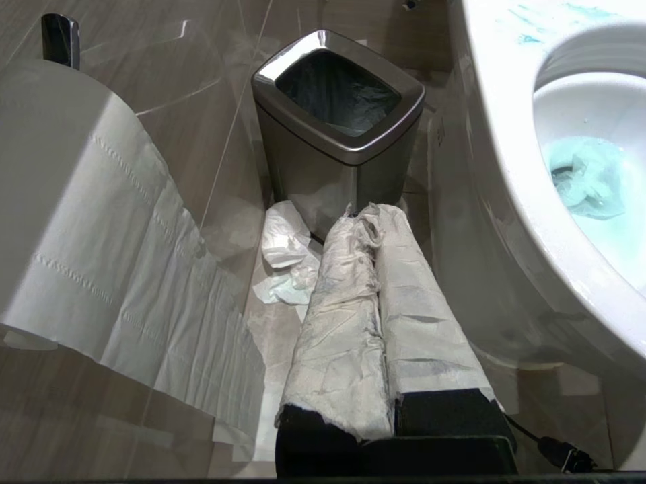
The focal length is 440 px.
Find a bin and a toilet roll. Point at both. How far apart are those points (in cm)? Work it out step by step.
Bin: at (339, 99), depth ≈ 72.4 cm
Toilet roll: at (52, 249), depth ≈ 15.6 cm
Gap in the image plane ≈ 27.0 cm
Depth gap = 72.4 - 15.6 = 56.8 cm
Distance = sqrt(gap in the image plane^2 + depth gap^2) = sqrt(27.0^2 + 56.8^2) = 62.9 cm
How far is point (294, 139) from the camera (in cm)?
63.1
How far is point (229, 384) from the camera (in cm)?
40.6
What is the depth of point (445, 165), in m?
0.849
